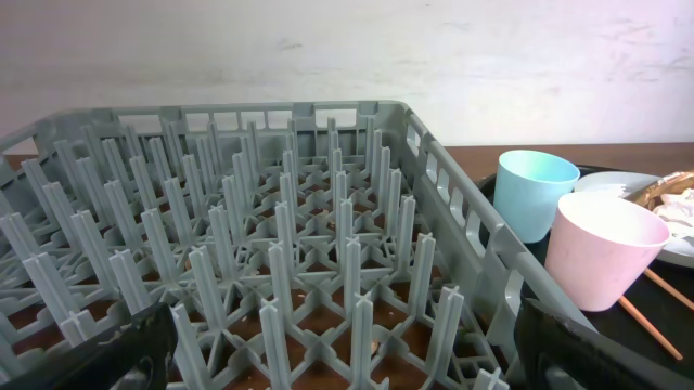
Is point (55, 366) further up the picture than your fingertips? No
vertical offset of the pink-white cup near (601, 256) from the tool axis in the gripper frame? 9.4 cm down
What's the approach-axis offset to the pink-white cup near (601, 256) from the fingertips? 15.8 cm
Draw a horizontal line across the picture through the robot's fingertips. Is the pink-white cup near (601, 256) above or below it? Above
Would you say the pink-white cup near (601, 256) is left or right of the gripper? Right
